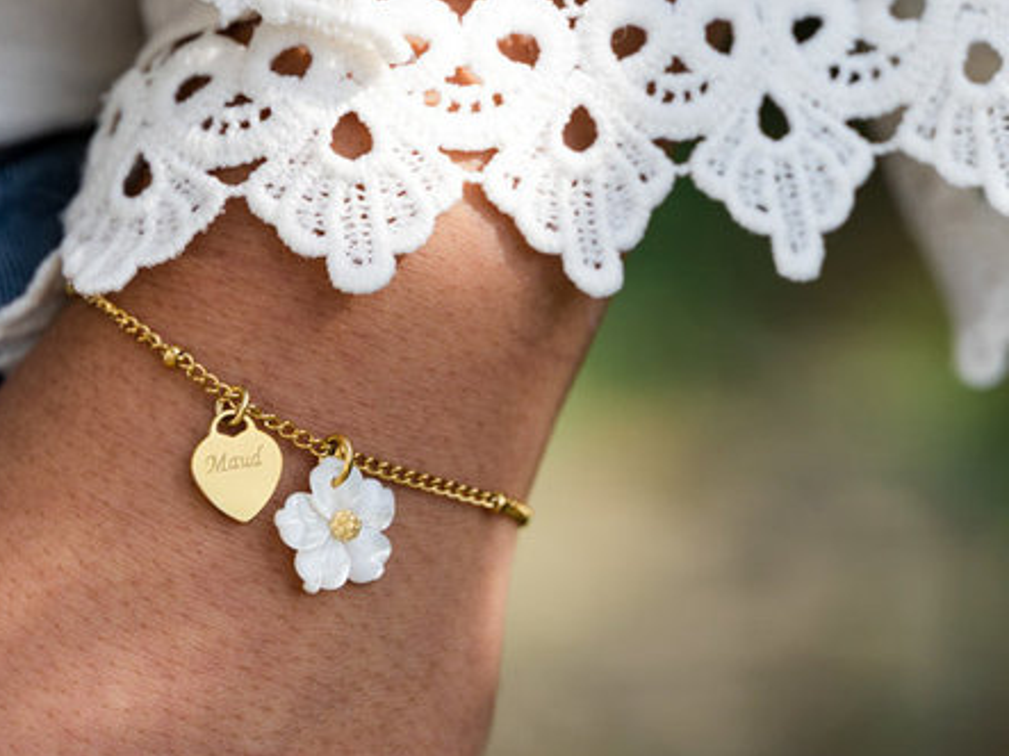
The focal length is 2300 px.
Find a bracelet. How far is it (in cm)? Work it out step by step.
Location: (335, 477)
Endpoints: (67, 290), (522, 522)
Size in the image = √((522 - 67)² + (522 - 290)²) = 511 px
Actual size ≈ 5.5 cm
Distance = focal length × actual size / size in the image = 2300 × 5.5 / 511 = 24.8 cm
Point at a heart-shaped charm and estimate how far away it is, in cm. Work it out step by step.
Location: (238, 467)
Endpoints: (222, 411), (249, 520)
Size in the image = √((249 - 222)² + (520 - 411)²) = 112 px
Actual size ≈ 1.2 cm
Distance = focal length × actual size / size in the image = 2300 × 1.2 / 112 = 24.6 cm
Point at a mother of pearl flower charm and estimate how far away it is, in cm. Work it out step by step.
Location: (338, 527)
Endpoints: (329, 586), (347, 458)
Size in the image = √((347 - 329)² + (586 - 458)²) = 129 px
Actual size ≈ 1.4 cm
Distance = focal length × actual size / size in the image = 2300 × 1.4 / 129 = 25.0 cm
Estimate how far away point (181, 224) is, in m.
0.252
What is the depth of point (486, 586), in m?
0.263
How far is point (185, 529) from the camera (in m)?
0.249
